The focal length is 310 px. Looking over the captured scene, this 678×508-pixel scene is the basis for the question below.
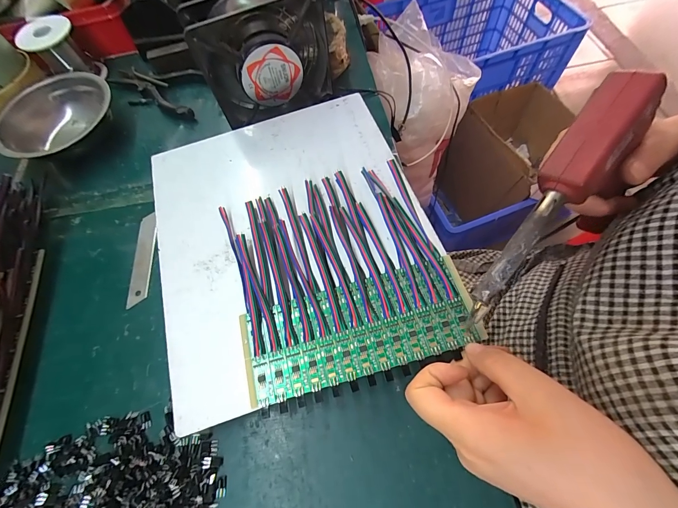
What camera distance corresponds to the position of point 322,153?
0.948 feet

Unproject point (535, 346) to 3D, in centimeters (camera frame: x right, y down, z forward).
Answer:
(16.9, 7.9, 26.5)

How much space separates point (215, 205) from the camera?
0.275 metres

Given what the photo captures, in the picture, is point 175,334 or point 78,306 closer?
point 175,334

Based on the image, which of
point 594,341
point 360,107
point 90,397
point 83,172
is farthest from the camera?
point 83,172

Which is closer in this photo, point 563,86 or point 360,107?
point 360,107

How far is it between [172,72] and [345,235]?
1.097 ft

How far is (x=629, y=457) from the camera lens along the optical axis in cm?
13.5

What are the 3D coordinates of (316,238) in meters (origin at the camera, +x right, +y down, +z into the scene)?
(-0.018, -0.012, 0.245)

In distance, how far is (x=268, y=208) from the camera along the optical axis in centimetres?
26.5

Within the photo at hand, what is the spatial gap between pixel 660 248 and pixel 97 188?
0.487 meters

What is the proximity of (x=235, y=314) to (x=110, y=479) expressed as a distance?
0.142 metres

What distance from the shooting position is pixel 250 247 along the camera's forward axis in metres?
0.257

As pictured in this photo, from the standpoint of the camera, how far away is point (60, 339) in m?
0.272

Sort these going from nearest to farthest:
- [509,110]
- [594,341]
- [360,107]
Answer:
[594,341] < [360,107] < [509,110]

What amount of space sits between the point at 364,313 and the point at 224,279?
0.114 metres

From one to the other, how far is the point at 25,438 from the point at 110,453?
75mm

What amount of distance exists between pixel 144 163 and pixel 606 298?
441 mm

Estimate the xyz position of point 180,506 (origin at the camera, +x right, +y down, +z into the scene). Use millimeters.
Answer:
(-107, 170, 207)

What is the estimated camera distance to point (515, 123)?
1134 millimetres

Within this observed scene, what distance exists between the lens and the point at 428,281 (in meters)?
0.231

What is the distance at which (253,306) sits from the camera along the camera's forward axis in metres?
0.233

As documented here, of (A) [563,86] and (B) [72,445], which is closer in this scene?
(B) [72,445]
